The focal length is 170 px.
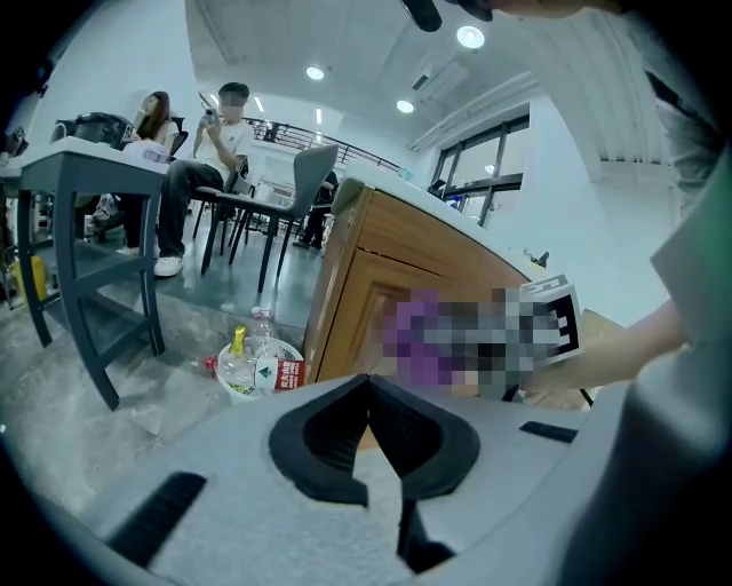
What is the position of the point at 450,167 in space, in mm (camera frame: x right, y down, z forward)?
(2523, -3694, 4240)

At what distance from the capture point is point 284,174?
14.387 ft

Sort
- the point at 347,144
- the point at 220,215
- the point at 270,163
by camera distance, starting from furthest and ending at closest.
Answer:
the point at 347,144
the point at 270,163
the point at 220,215

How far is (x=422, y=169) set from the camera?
4.990 m

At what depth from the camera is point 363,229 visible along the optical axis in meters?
0.201

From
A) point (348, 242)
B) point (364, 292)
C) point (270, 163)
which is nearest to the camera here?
point (348, 242)

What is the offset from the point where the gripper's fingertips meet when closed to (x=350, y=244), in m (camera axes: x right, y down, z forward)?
(-0.026, -0.109, 0.093)

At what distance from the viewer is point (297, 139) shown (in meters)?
4.269

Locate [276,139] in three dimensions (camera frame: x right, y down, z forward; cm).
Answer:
(-281.4, -476.5, 401.2)

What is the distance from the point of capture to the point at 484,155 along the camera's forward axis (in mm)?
3098

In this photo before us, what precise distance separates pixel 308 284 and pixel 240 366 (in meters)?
0.795

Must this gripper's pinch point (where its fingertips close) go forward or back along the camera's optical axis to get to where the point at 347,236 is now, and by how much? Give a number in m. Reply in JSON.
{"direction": "forward", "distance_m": 0.091}

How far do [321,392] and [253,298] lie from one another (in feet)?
2.661

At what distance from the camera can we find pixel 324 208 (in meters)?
2.159

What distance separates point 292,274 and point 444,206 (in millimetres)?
1204

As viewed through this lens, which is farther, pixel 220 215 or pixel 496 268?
pixel 220 215

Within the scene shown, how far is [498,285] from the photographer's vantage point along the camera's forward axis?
0.973ft

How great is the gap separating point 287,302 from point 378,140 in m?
6.596

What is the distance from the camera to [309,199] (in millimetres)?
835

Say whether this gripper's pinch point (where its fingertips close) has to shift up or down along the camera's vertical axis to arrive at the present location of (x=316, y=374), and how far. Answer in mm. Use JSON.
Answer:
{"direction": "down", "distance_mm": 82}

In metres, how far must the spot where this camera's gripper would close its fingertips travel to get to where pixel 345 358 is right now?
0.165

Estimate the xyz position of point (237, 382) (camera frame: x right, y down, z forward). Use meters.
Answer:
(-0.349, 0.251, 0.373)

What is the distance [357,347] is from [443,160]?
6.588 metres

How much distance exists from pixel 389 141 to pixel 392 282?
6.986m

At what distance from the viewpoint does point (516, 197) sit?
242.4 cm

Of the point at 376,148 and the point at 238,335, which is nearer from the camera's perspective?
the point at 238,335

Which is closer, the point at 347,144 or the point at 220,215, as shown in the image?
the point at 220,215
